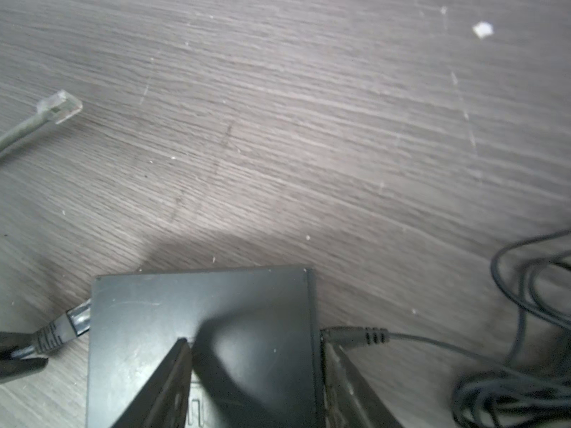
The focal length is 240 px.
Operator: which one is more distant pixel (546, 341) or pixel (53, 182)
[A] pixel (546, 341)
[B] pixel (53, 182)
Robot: B
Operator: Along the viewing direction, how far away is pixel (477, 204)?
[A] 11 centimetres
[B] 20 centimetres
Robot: A
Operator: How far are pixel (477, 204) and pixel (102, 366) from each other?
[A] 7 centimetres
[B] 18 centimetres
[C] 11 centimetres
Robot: B
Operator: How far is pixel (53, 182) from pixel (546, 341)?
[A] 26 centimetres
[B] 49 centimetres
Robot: A
